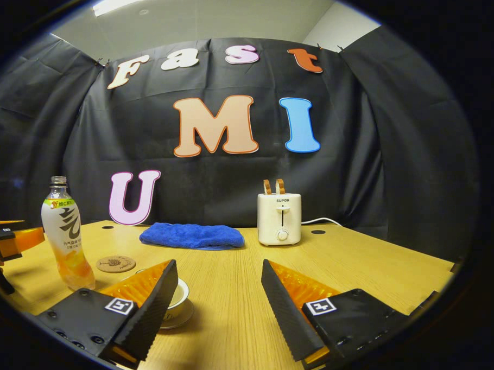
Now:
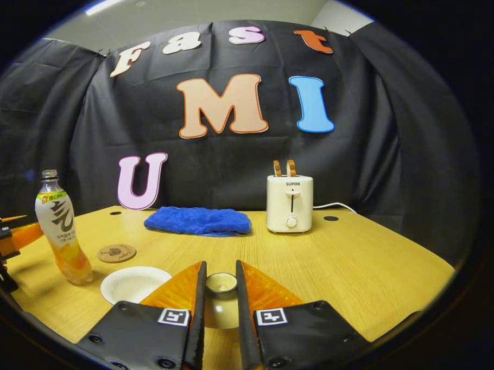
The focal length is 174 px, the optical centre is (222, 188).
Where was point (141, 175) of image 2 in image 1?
[134, 191]
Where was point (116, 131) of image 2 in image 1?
[110, 145]
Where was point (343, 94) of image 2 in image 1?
[329, 114]
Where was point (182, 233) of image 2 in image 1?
[178, 246]
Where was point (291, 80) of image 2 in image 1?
[281, 101]
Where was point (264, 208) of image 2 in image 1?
[254, 224]
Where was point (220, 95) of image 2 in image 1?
[214, 115]
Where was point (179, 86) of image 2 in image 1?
[175, 104]
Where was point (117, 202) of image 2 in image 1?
[108, 217]
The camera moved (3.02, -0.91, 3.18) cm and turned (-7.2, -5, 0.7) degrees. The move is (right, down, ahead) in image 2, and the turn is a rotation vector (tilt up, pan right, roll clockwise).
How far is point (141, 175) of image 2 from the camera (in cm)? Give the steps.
Same point in image 1: (134, 191)
Lens distortion: too large to triangulate
Depth by eye ≈ 83.6 cm
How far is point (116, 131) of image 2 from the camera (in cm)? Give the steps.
Same point in image 1: (110, 145)
Lens distortion: too large to triangulate
Depth by eye ≈ 82.2 cm
